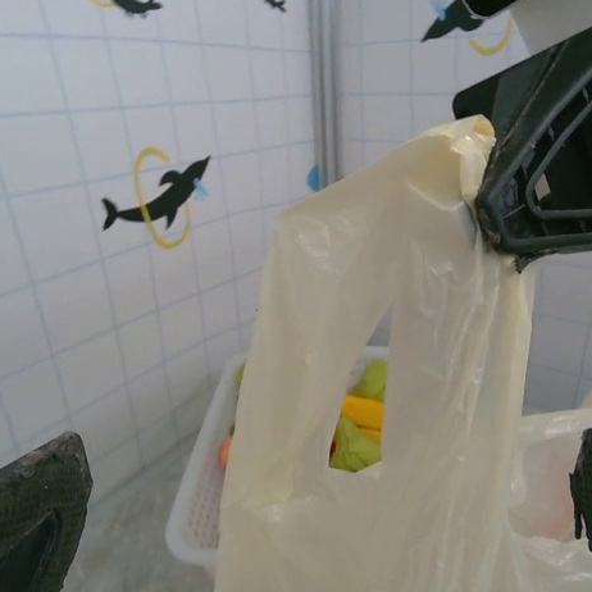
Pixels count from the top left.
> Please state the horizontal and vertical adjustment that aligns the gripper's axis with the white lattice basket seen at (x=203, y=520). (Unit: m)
left: 0.119 m; down: 0.348 m
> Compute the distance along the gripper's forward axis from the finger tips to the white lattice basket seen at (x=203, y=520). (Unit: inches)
10.0 in
